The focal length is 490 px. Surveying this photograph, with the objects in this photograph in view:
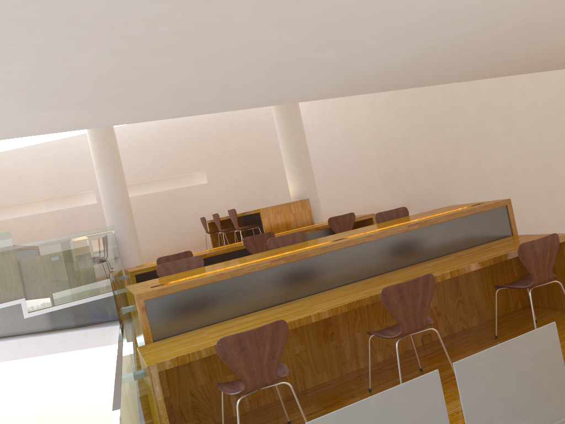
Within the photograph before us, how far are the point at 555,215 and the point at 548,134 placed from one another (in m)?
0.89

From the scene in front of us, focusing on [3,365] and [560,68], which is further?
[3,365]

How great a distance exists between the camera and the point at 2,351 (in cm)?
533

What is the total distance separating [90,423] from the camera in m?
9.06

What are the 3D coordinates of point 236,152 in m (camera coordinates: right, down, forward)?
(-0.99, -1.27, 10.49)

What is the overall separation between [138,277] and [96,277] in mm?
488

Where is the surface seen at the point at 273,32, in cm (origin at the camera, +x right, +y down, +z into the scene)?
(-2, -30, 83)

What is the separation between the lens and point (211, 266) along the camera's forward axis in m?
3.85

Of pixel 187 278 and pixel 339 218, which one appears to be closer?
pixel 187 278

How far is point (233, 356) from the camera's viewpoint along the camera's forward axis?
7.92 ft

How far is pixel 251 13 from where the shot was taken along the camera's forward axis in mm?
729

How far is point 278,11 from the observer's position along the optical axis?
744 millimetres

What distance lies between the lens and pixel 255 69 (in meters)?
1.02

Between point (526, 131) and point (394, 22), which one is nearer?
point (394, 22)

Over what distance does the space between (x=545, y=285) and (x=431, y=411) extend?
2.99 meters

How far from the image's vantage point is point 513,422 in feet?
5.24

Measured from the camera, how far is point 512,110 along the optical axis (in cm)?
569

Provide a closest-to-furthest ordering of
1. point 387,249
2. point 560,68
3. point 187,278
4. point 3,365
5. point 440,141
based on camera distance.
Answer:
1. point 560,68
2. point 187,278
3. point 387,249
4. point 440,141
5. point 3,365

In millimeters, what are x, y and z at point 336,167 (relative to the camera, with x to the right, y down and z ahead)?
(1074, -878, 9667)

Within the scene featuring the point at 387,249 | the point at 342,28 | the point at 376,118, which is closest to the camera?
the point at 342,28

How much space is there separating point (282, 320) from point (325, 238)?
5.56 feet

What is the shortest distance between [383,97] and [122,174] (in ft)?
14.3

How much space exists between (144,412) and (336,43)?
8.92 ft
